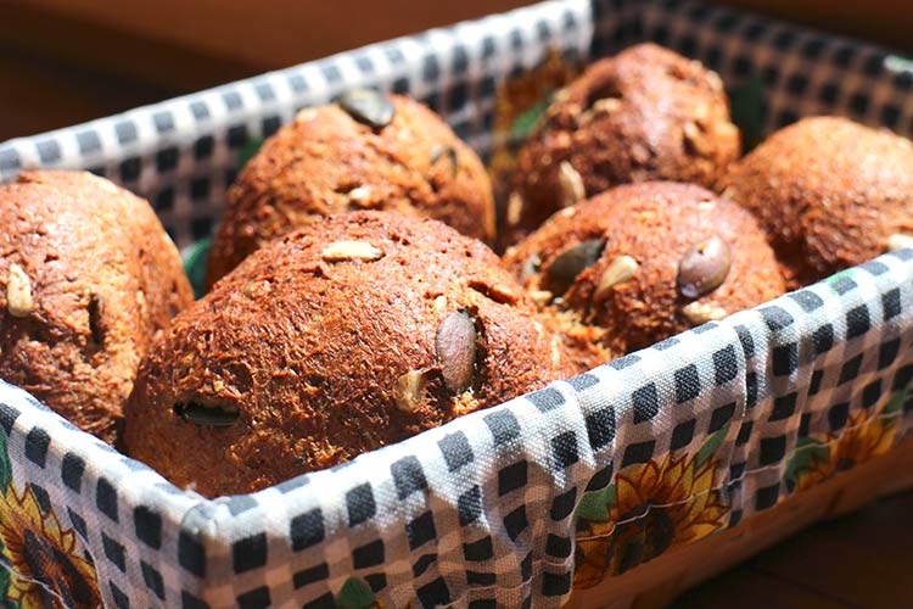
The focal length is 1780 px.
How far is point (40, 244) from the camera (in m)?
0.34
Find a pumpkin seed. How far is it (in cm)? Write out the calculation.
Location: (457, 350)
Endpoints: (455, 311), (457, 392)
Size in pixels = √((457 − 455)² + (392 − 311)²) = 81 px
True size ≈ 1.4 cm
Distance from the camera = focal length × true size / size in pixels = 1780 × 1.4 / 81 = 30.8 cm
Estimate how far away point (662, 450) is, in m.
0.30
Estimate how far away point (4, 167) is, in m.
0.37
